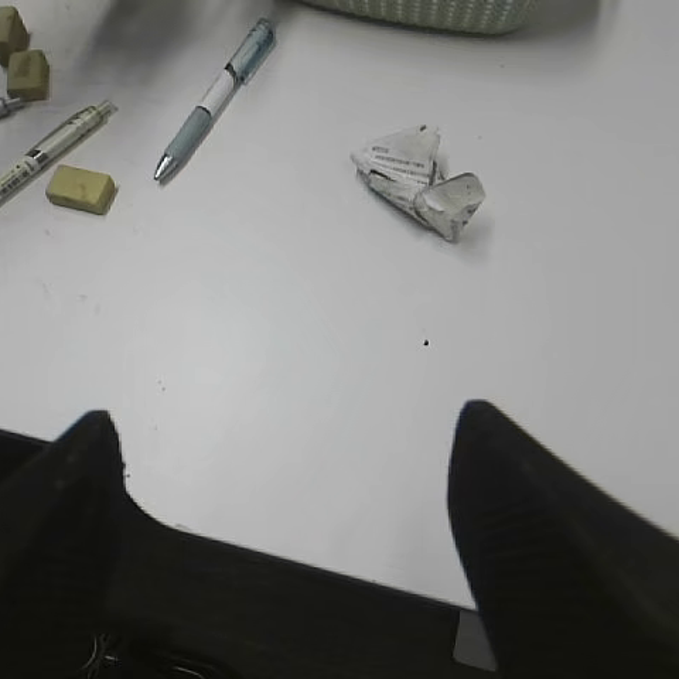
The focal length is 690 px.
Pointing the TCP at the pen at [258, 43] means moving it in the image up.
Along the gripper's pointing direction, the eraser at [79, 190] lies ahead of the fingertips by 0.288 m.
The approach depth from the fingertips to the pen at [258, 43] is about 0.372 m.
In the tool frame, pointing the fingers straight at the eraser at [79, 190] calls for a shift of 0.111 m to the left and 0.026 m down.
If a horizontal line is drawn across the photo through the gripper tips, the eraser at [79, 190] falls above it.
